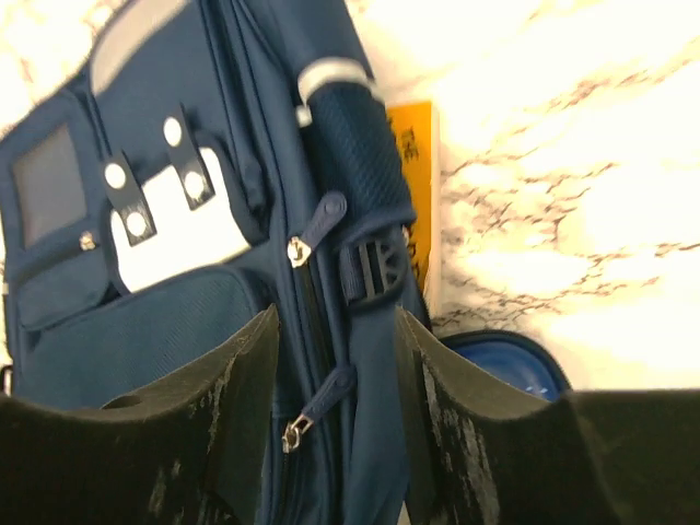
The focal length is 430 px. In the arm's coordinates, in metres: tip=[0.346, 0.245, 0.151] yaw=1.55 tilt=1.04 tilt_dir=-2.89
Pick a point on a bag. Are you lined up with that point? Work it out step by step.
Bag: at (208, 177)
Going straight down, the gripper lands at: (385, 319)
Error right in the image ≈ -0.085 m
Error up in the image ≈ 0.071 m
Image right, in the arm's axes = (cos(yaw), sin(yaw)) = (cos(1.55), sin(1.55)) = (0.021, 1.000)
Image up, in the arm's axes = (-sin(yaw), cos(yaw)) = (-1.000, 0.021)
Move = error right * image right + error up * image up = -0.085 * (0.021, 1.000) + 0.071 * (-1.000, 0.021) = (-0.073, -0.084) m
Target = tip + move = (0.346, 0.245) + (-0.073, -0.084) = (0.273, 0.161) m
Distance to move = sqrt((-0.073)^2 + (-0.084)^2) = 0.111 m
Lined up (within 0.02 m)? 0.111 >= 0.02, so no
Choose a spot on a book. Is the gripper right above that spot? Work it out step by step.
Book: at (411, 120)
Going straight down, the gripper lands at: (385, 319)
Error right in the image ≈ -0.004 m
Error up in the image ≈ 0.121 m
Image right, in the arm's axes = (cos(yaw), sin(yaw)) = (cos(1.55), sin(1.55)) = (0.021, 1.000)
Image up, in the arm's axes = (-sin(yaw), cos(yaw)) = (-1.000, 0.021)
Move = error right * image right + error up * image up = -0.004 * (0.021, 1.000) + 0.121 * (-1.000, 0.021) = (-0.121, -0.001) m
Target = tip + move = (0.346, 0.245) + (-0.121, -0.001) = (0.225, 0.244) m
Distance to move = sqrt((-0.121)^2 + (-0.001)^2) = 0.121 m
Lined up (within 0.02 m)? 0.121 >= 0.02, so no
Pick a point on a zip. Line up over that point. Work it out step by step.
Zip: at (85, 243)
Going straight down, the gripper lands at: (385, 319)
Error right in the image ≈ -0.195 m
Error up in the image ≈ 0.049 m
Image right, in the arm's axes = (cos(yaw), sin(yaw)) = (cos(1.55), sin(1.55)) = (0.021, 1.000)
Image up, in the arm's axes = (-sin(yaw), cos(yaw)) = (-1.000, 0.021)
Move = error right * image right + error up * image up = -0.195 * (0.021, 1.000) + 0.049 * (-1.000, 0.021) = (-0.053, -0.194) m
Target = tip + move = (0.346, 0.245) + (-0.053, -0.194) = (0.293, 0.051) m
Distance to move = sqrt((-0.053)^2 + (-0.194)^2) = 0.201 m
Lined up before the move (within 0.02 m)? 0.201 >= 0.02, so no
